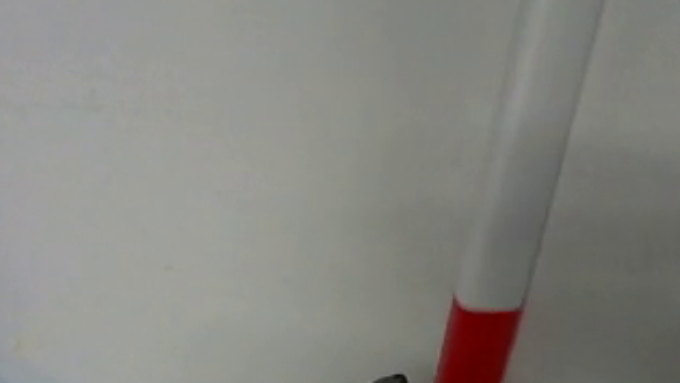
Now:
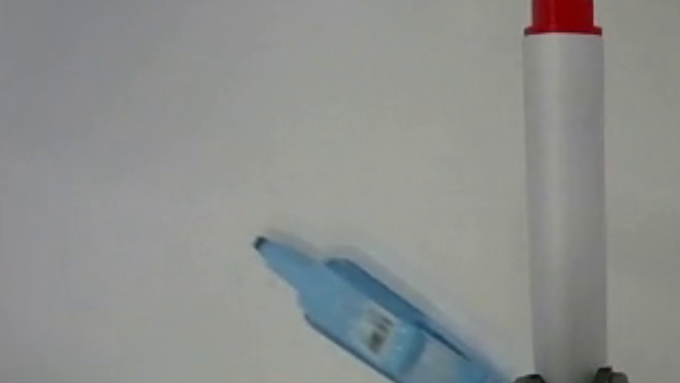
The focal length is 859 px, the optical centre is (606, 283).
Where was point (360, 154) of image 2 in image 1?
out of view
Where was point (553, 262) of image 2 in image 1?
moved
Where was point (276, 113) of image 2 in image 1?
out of view
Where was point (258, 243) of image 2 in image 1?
out of view
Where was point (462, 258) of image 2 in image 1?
out of view
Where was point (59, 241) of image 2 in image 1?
out of view
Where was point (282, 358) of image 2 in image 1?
out of view
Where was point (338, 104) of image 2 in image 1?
out of view
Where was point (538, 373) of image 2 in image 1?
on the gripper
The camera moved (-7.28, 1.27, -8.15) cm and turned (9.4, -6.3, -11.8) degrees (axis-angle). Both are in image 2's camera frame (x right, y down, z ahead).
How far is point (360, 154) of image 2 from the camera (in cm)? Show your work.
Match in image 1: out of view, so can't triangulate
Depth ≈ 30.2 cm
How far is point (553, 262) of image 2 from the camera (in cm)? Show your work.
Match in image 1: it moved, so can't triangulate
Depth ≈ 13.8 cm
